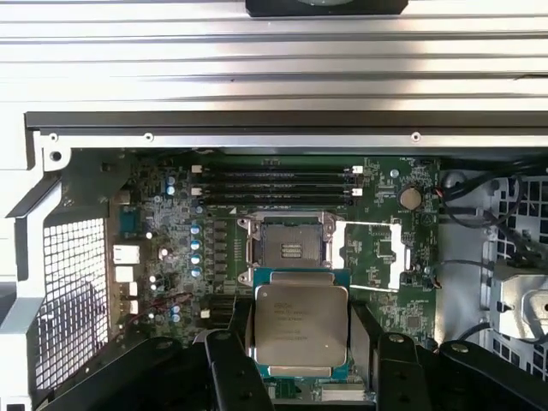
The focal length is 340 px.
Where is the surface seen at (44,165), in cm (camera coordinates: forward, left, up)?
(17.8, 12.2, 2.3)

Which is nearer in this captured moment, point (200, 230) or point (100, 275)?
point (100, 275)

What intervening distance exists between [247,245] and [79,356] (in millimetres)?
161

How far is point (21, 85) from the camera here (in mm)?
173

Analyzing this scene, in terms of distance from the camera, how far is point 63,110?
0.571ft

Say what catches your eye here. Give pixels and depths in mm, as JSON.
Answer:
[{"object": "cpu", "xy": [300, 325], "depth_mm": 157}]

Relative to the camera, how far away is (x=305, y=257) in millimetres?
327

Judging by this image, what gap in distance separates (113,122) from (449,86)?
174 mm

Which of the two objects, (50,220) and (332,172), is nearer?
(50,220)

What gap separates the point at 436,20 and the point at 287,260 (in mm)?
226

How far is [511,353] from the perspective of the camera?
0.315m

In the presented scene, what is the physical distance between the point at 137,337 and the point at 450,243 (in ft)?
1.076

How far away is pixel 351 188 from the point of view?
316 mm

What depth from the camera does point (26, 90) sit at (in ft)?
0.568

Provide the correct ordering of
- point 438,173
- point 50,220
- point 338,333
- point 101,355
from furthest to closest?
point 438,173
point 101,355
point 50,220
point 338,333

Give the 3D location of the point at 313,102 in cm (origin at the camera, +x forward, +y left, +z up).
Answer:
(17.3, -2.0, 5.5)

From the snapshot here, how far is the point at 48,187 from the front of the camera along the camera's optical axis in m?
0.190

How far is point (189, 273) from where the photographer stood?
1.084 ft
